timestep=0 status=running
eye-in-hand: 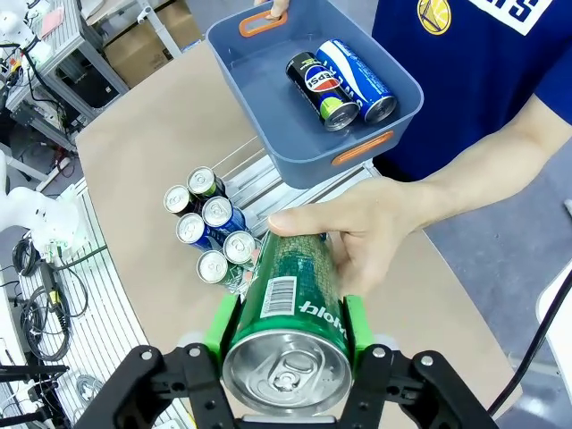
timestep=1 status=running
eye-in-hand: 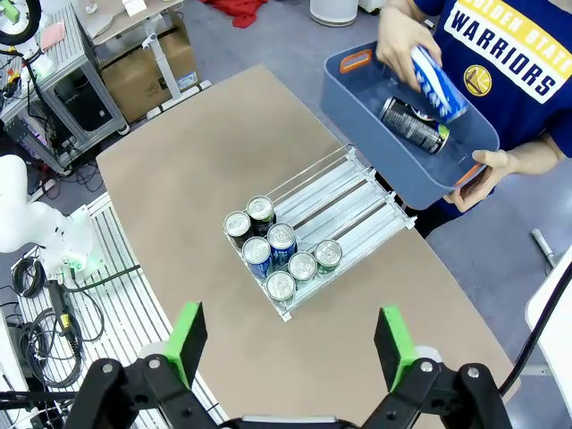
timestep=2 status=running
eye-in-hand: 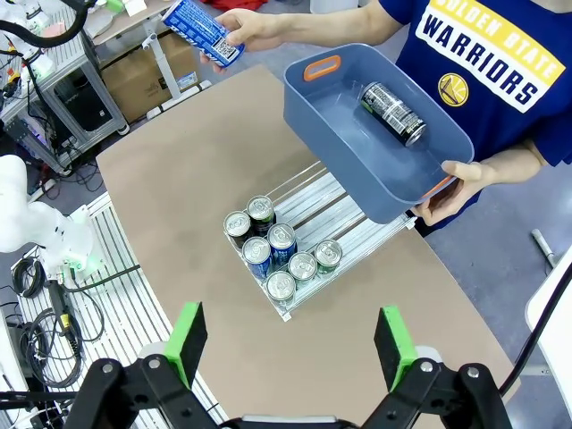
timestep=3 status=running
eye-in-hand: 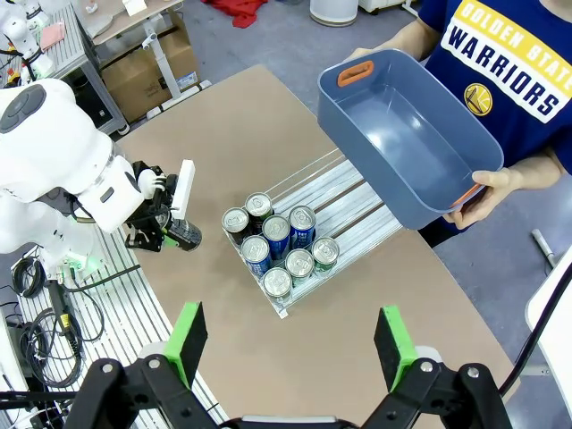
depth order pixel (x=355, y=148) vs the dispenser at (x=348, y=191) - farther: The dispenser at (x=348, y=191).
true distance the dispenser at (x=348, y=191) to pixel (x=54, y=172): 632mm.
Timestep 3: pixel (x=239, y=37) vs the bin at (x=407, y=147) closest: The bin at (x=407, y=147).
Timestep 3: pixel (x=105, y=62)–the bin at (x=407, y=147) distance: 1997mm.
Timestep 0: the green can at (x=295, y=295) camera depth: 125mm.
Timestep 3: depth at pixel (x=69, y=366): 739mm.
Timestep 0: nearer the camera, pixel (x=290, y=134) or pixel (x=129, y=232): Pixel (x=290, y=134).
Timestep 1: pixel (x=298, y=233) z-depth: 733mm.
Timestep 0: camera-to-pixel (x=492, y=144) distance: 319mm.
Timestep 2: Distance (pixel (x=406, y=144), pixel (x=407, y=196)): 87mm.
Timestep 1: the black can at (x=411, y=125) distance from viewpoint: 486mm.
